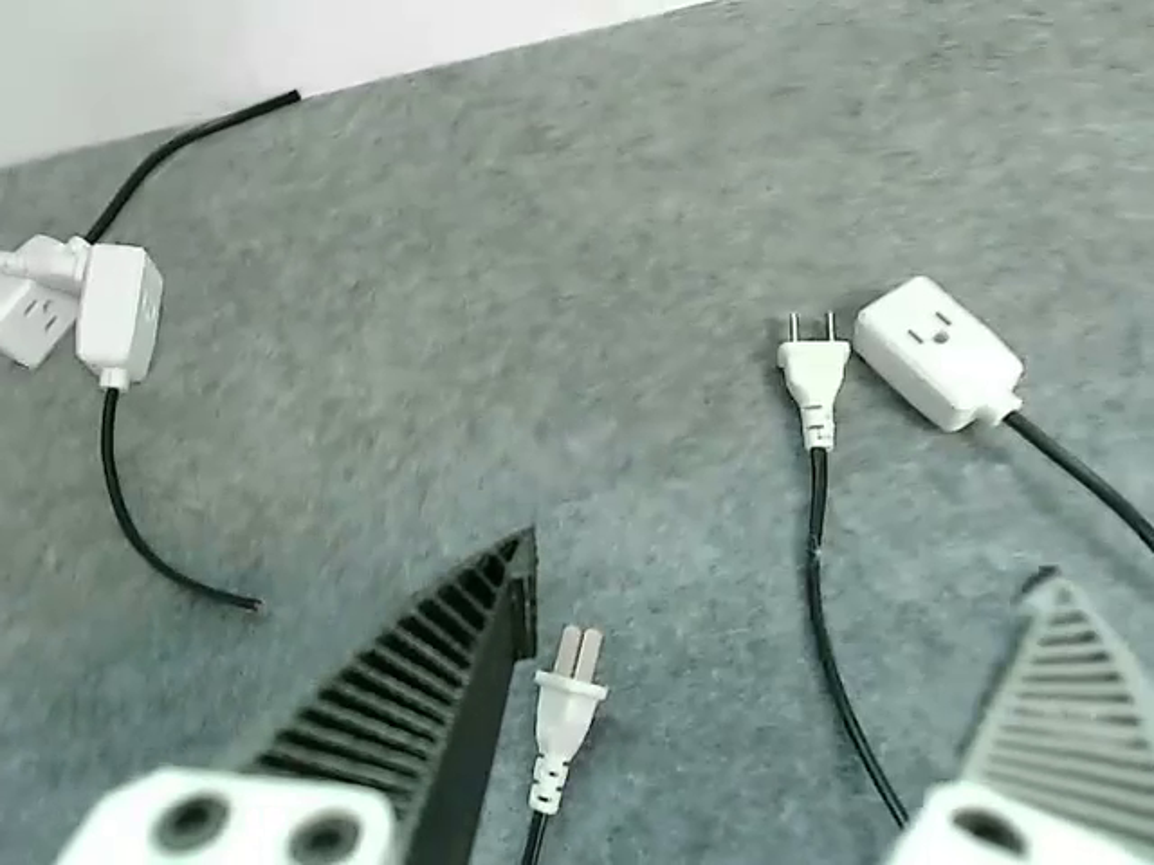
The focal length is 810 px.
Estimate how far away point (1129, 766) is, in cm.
7.5
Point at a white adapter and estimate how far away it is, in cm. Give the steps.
Location: (915, 334)
Endpoints: (879, 300), (1003, 415)
Apparent size = sqrt((1003 - 879)**2 + (415 - 300)**2) = 169 px
Real size ~ 5.4 cm
Distance from the camera = focal length * real size / apparent size = 810 * 5.4 / 169 = 25.9 cm
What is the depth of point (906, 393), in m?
0.276
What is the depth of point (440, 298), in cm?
32.8
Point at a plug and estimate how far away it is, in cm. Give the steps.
Location: (567, 703)
Endpoints: (567, 780), (574, 627)
Apparent size = sqrt((574 - 567)**2 + (780 - 627)**2) = 153 px
Real size ~ 4.3 cm
Distance from the camera = focal length * real size / apparent size = 810 * 4.3 / 153 = 22.8 cm
